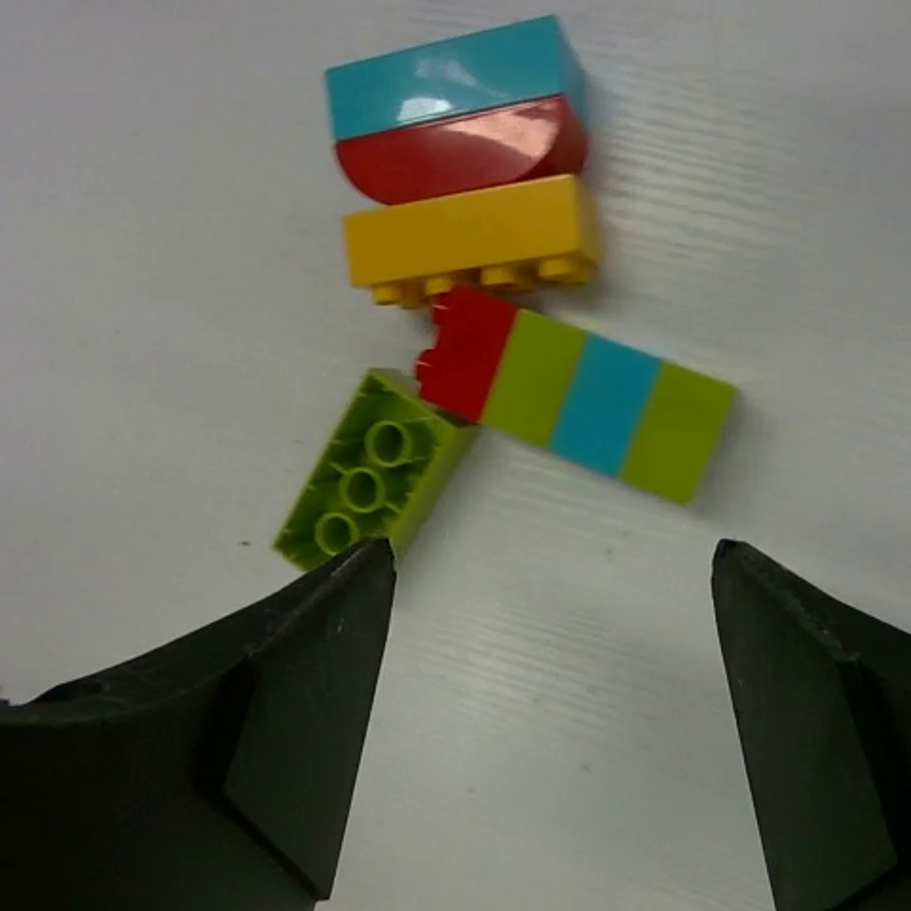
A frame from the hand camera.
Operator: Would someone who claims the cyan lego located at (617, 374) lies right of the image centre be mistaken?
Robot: No
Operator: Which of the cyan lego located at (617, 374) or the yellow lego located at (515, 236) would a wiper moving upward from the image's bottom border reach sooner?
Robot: The cyan lego
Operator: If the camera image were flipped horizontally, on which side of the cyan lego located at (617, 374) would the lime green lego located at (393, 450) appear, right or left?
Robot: Right
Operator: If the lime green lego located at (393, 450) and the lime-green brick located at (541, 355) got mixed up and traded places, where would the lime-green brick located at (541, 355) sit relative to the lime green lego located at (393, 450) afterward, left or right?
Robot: Left
